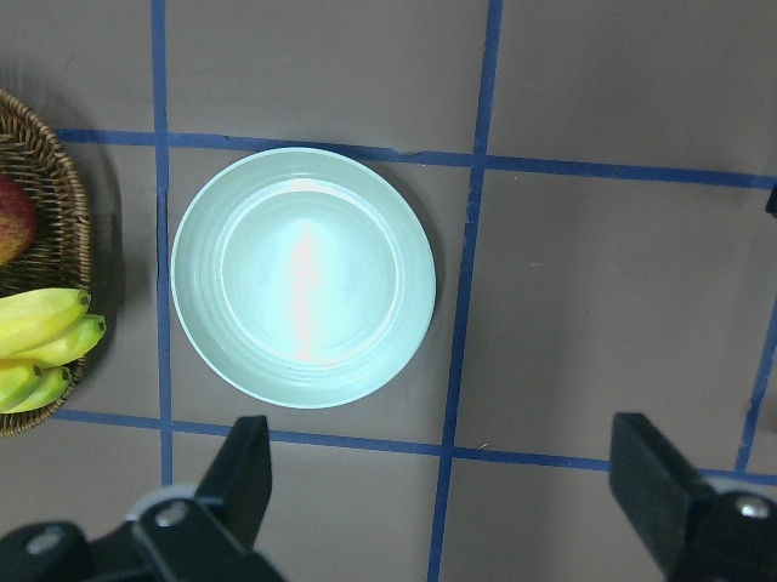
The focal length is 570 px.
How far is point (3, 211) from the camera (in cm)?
38.9
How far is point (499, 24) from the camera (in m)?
0.40
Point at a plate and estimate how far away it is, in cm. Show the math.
Location: (304, 263)
Endpoints: (171, 278), (434, 278)
Apparent size = 434 - 171 = 263 px
Actual size: about 19.8 cm
Distance from the camera = focal length * actual size / apparent size = 570 * 19.8 / 263 = 42.9 cm
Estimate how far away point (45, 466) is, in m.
0.50
